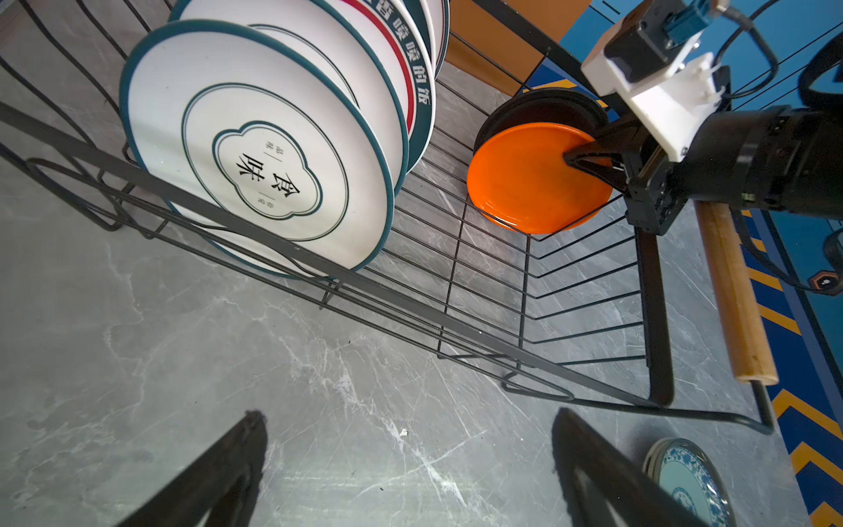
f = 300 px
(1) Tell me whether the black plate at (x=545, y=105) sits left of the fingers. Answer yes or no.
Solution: No.
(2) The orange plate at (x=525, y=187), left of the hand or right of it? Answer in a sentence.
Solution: With respect to the fingers, the orange plate at (x=525, y=187) is located on the right.
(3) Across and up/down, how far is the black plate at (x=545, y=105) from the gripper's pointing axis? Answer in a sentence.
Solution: The in-plane displacement from the gripper axis to the black plate at (x=545, y=105) amounts to 0.150m right and 0.084m up.
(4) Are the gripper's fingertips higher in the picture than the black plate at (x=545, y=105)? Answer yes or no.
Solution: No.
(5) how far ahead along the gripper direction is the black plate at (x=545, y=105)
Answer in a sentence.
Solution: Along where the gripper points, the separation between its tips and the black plate at (x=545, y=105) is 0.290m.
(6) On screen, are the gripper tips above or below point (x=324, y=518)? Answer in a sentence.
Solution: In the shot, the gripper tips are above point (x=324, y=518).
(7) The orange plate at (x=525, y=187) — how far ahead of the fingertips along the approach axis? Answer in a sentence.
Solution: The approach depth from the fingertips to the orange plate at (x=525, y=187) is about 0.291m.
